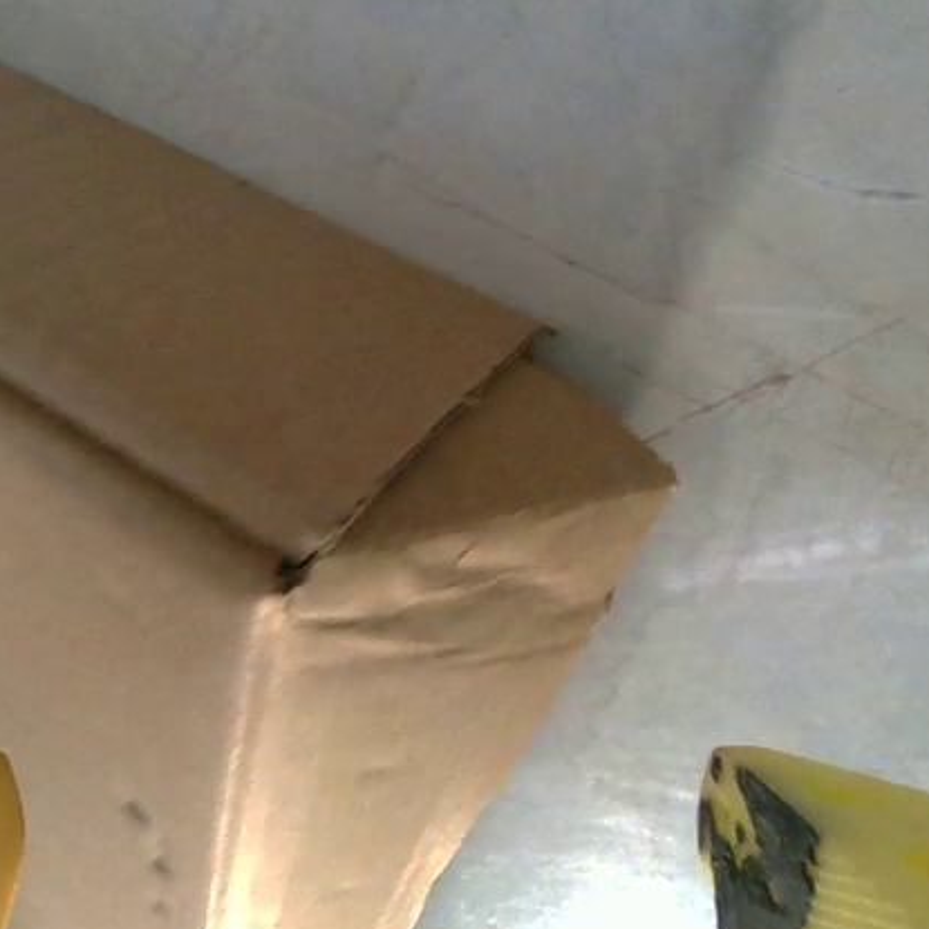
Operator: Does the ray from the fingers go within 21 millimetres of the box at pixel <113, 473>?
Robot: nope
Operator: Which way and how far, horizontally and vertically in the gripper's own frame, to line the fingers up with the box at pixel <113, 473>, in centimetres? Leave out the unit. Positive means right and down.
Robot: (-2.6, -3.0)
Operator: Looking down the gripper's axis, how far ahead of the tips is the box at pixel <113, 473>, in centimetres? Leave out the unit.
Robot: 1.6
